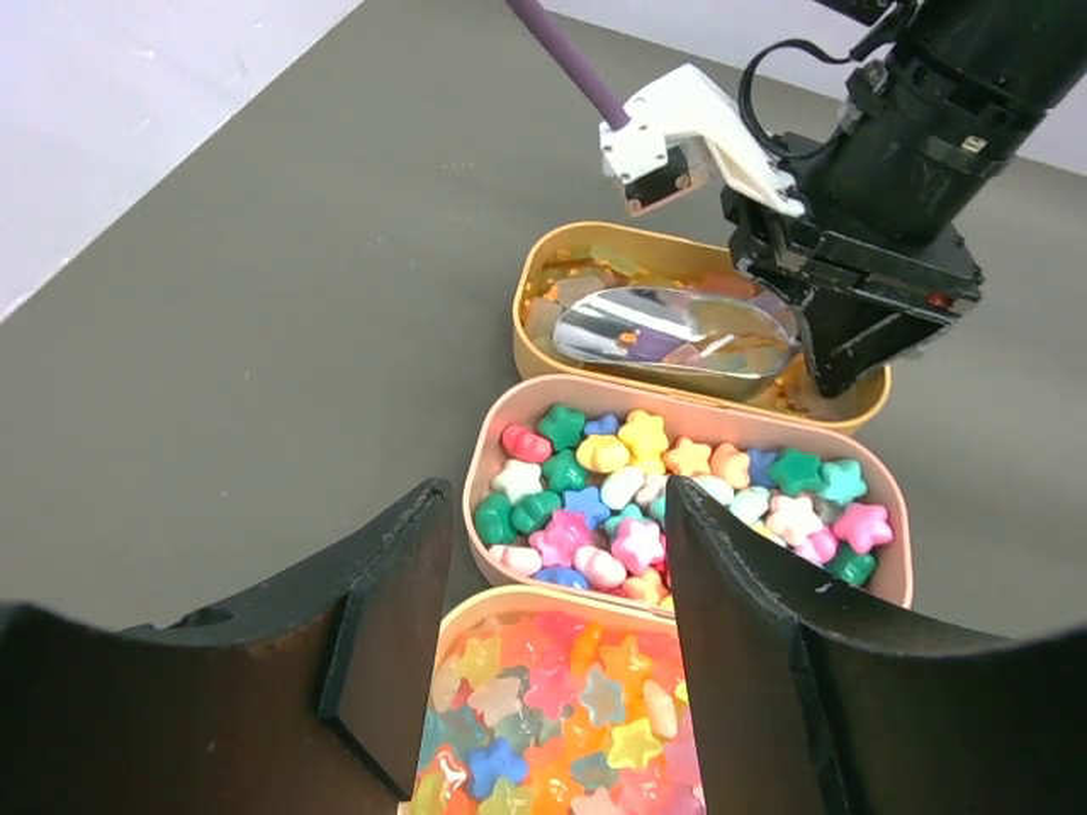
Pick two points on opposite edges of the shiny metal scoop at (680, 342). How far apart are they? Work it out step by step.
Physical size ≈ 12.4 cm
Endpoints: (552, 335), (795, 350)
Apparent size = √((795 - 552)² + (350 - 335)²) = 243 px
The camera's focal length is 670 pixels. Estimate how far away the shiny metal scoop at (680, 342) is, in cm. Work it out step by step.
Depth = focal length × physical size / apparent size = 670 × 12.4 / 243 = 34.2 cm
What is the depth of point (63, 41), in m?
0.338
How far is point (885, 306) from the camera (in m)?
0.284
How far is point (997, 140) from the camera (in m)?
0.220
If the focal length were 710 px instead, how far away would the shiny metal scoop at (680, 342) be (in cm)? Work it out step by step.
Depth = focal length × physical size / apparent size = 710 × 12.4 / 243 = 36.2 cm
